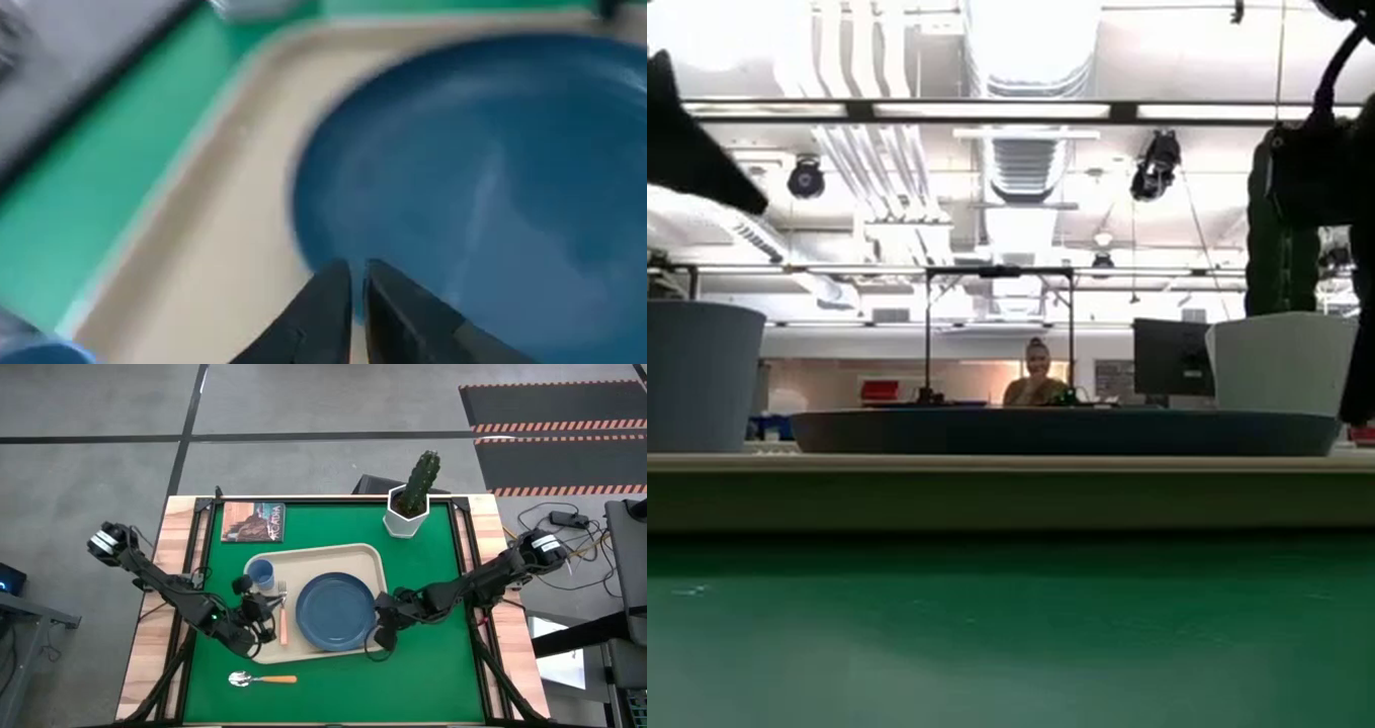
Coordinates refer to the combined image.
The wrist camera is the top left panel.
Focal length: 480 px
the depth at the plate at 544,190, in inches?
11.9

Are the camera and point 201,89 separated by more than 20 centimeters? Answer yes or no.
Yes

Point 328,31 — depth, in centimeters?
49.2

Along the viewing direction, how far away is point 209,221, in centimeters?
37.0

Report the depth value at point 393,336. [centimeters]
7.6

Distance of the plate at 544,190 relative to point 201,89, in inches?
14.3

